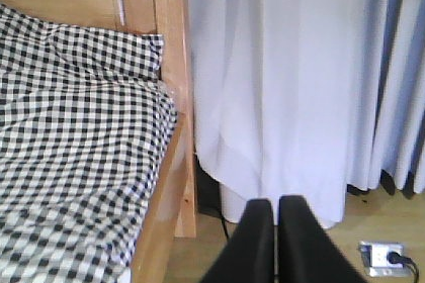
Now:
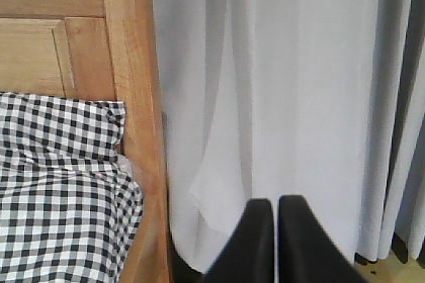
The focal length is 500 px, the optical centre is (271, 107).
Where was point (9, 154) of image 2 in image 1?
[77, 69]
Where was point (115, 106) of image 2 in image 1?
[156, 38]
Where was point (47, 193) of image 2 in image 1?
[109, 93]
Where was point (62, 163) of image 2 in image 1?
[116, 78]
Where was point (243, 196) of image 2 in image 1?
[255, 124]
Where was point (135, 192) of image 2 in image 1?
[170, 107]
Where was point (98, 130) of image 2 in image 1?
[143, 57]
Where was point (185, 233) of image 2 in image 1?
[208, 151]
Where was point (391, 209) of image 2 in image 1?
[379, 143]
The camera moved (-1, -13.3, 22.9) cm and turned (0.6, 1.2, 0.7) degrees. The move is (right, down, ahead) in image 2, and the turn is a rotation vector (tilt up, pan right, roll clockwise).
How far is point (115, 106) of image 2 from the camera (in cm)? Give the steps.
Same point in image 1: (156, 38)
Lens distortion: small
Corrected for the turn = (156, 38) rotated by (-0.6, -1.2, -0.7) degrees = (144, 44)
Parallax in y = 44 - 106 = -62 px
Pixels from centre = 44 - 107 = -63 px
Depth = (focal length * move down - pixels from centre * move ahead) / parallax = (500 * (-13.3) - (-63) * 22.9) / (-62) = (-6650 - (-1442.7)) / (-62) = -5207.3 / (-62) = 84.0 cm
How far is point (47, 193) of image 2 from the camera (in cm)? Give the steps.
Same point in image 1: (109, 93)
Lens distortion: small
Corrected for the turn = (109, 93) rotated by (-0.6, -1.2, -0.7) degrees = (97, 100)
Parallax in y = 100 - 193 = -93 px
Pixels from centre = 100 - 107 = -7 px
Depth = (focal length * move down - pixels from centre * move ahead) / parallax = (500 * (-13.3) - (-7) * 22.9) / (-93) = (-6650 - (-160.3)) / (-93) = -6489.7 / (-93) = 69.8 cm
